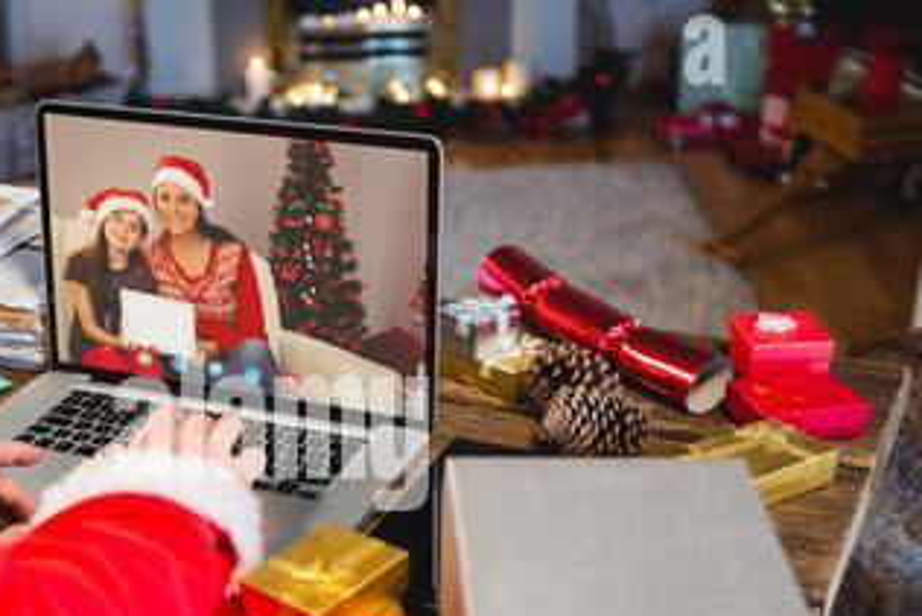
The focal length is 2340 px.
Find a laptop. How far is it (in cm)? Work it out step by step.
Location: (310, 348)
Edge pixels: (48, 226), (433, 383)
Apparent size = √((433 - 48)² + (383 - 226)²) = 416 px
Actual size ≈ 35.3 cm
Depth = focal length · actual size / apparent size = 2340 · 35.3 / 416 = 198.6 cm
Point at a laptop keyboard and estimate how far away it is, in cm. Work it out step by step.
Location: (121, 418)
Edge pixels: (39, 418), (345, 462)
Apparent size = √((345 - 39)² + (462 - 418)²) = 309 px
Actual size ≈ 26.5 cm
Depth = focal length · actual size / apparent size = 2340 · 26.5 / 309 = 200.7 cm
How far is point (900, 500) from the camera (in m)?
2.383
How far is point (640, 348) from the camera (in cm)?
208.3
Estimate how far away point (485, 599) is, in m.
1.497
